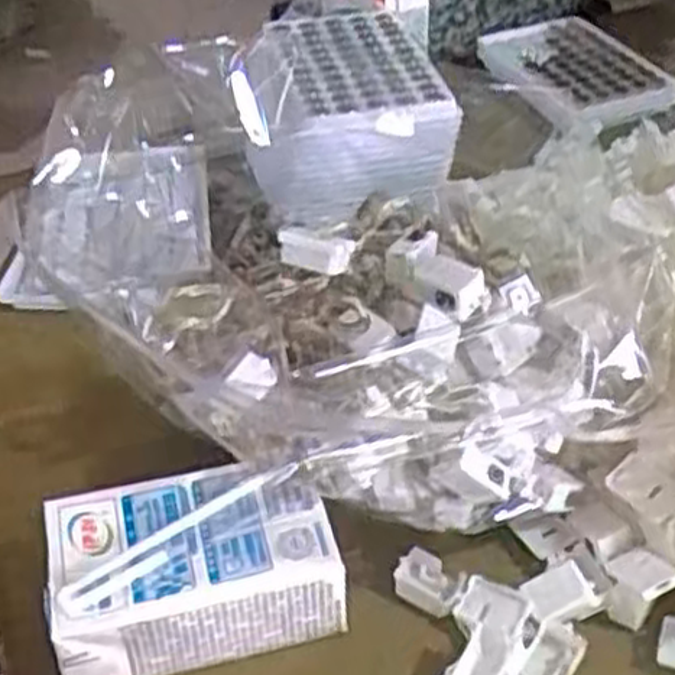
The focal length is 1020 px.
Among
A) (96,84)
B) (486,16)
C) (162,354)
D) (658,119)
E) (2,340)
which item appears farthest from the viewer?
(486,16)

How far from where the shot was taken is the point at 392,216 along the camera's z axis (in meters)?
0.43

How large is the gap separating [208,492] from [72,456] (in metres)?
0.09

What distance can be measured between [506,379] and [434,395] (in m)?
0.03

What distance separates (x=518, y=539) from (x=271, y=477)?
11.0 cm

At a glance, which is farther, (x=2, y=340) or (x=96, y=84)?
(x=2, y=340)

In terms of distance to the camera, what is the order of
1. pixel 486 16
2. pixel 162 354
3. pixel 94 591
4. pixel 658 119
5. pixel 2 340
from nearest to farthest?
pixel 94 591, pixel 162 354, pixel 2 340, pixel 658 119, pixel 486 16

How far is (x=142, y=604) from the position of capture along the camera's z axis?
372 mm

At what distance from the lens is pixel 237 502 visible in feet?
1.32

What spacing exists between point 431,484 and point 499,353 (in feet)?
0.19

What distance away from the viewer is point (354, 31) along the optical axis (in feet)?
1.93

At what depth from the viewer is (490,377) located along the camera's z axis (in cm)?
39.8

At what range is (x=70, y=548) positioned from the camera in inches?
15.43

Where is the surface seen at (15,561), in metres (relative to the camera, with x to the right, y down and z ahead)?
(-0.131, 0.091, 0.425)

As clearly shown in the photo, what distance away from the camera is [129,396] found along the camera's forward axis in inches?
19.23

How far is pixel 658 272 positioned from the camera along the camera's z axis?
369 mm

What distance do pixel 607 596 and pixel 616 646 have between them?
0.02 metres

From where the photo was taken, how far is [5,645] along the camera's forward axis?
1.318 ft

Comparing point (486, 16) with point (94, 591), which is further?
point (486, 16)

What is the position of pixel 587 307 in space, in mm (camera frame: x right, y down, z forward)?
(105, -13, 428)

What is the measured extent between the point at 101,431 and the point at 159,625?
0.424 feet

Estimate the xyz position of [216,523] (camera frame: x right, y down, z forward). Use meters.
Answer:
(-0.046, 0.071, 0.396)
